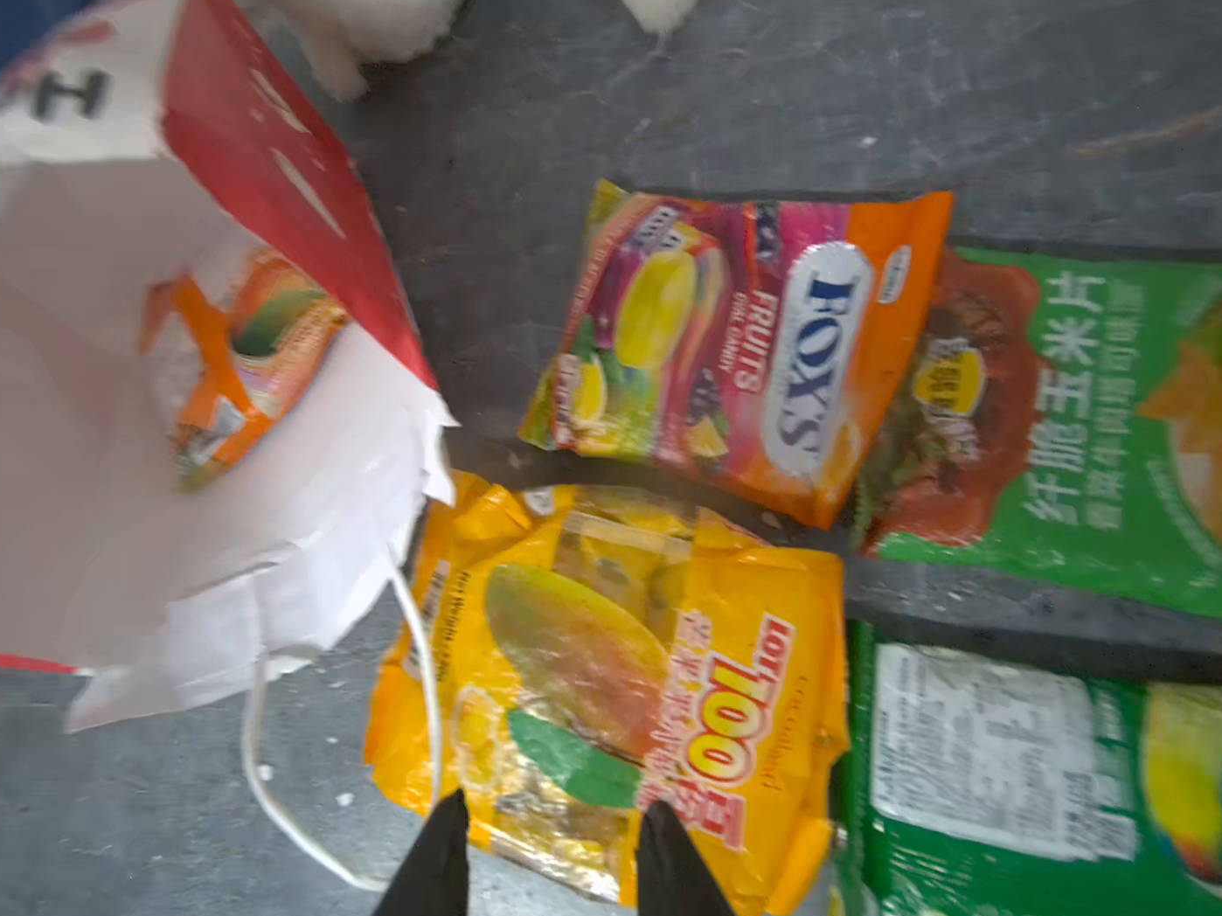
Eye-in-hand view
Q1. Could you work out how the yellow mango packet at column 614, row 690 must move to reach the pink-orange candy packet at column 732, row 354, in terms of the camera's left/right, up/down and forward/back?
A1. 2.2 inches right, 4.8 inches up and 1.7 inches forward

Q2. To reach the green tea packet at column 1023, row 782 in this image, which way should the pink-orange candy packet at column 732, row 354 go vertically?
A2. down

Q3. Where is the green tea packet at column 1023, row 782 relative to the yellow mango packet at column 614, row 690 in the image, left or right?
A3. right

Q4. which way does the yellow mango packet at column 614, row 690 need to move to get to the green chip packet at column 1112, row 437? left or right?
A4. right

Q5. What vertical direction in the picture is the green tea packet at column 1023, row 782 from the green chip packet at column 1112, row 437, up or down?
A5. down

